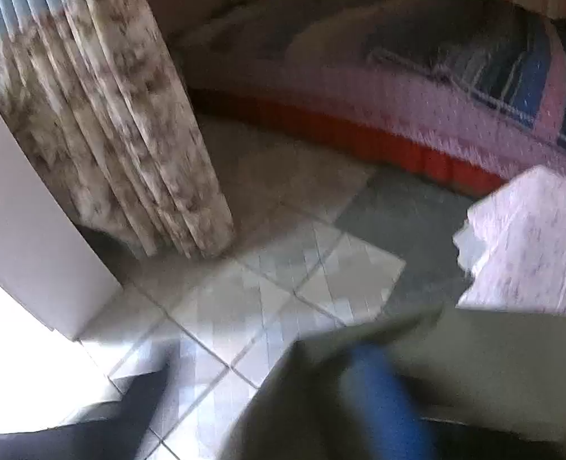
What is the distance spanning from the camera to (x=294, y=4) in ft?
5.58

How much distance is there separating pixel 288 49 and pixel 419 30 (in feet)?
1.81

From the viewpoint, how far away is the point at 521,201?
284 mm

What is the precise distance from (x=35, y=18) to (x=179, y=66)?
116.9 cm

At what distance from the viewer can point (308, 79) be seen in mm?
1313

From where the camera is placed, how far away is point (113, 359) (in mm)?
994

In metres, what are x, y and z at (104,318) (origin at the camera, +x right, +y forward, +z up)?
(-0.647, 1.114, -0.309)

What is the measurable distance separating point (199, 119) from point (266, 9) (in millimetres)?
770

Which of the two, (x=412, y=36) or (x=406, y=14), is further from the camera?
(x=406, y=14)

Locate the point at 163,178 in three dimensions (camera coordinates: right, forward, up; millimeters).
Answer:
(-334, 934, 148)

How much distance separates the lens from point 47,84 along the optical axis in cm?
76.2

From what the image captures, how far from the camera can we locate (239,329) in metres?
1.01

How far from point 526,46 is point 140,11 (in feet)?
4.91

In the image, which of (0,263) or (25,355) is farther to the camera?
(25,355)

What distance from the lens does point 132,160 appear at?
91.2 centimetres

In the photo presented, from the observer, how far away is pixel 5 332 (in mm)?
1130

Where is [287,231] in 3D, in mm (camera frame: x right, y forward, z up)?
(17, 1247, -6)

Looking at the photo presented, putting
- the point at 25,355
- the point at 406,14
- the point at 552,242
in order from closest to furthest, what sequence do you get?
the point at 552,242 < the point at 25,355 < the point at 406,14

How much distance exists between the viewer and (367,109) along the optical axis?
1.23m

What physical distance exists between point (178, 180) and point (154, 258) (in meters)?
0.45

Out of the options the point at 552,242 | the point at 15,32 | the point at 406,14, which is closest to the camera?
the point at 552,242

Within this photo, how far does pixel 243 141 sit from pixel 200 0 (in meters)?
1.06

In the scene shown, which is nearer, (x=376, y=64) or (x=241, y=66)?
(x=376, y=64)
